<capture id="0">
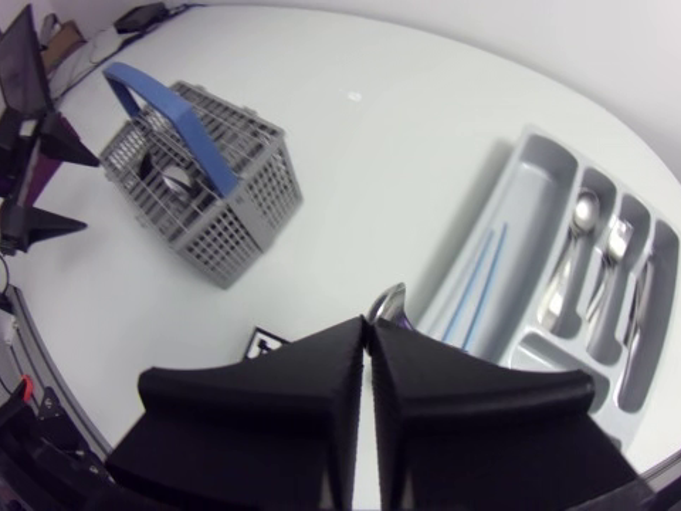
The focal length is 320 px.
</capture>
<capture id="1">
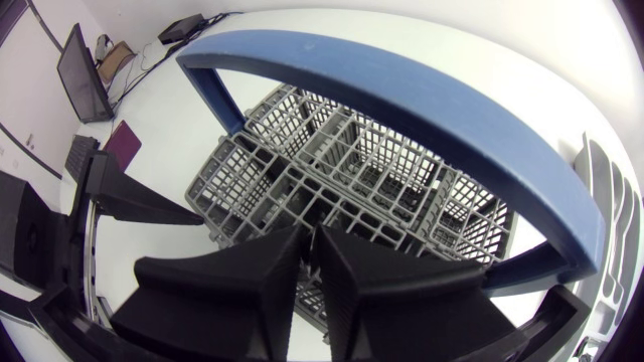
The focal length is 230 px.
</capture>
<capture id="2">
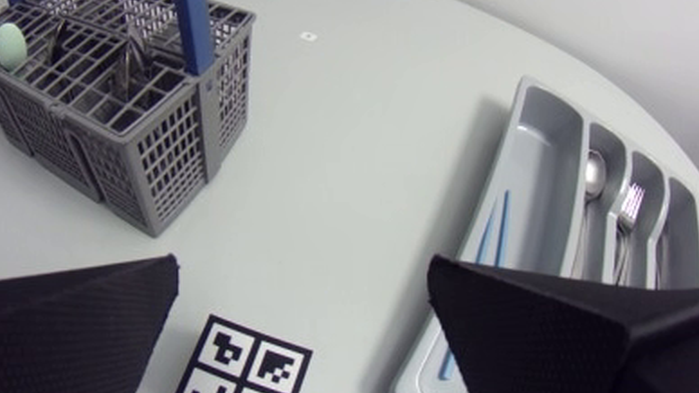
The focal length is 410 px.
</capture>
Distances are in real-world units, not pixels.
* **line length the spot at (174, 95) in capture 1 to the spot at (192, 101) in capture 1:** 10.2 centimeters.
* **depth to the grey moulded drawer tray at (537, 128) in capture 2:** 44.0 centimeters.
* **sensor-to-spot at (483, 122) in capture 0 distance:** 41.2 centimeters.
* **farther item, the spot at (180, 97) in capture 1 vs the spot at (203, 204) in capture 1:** The spot at (180, 97) in capture 1.
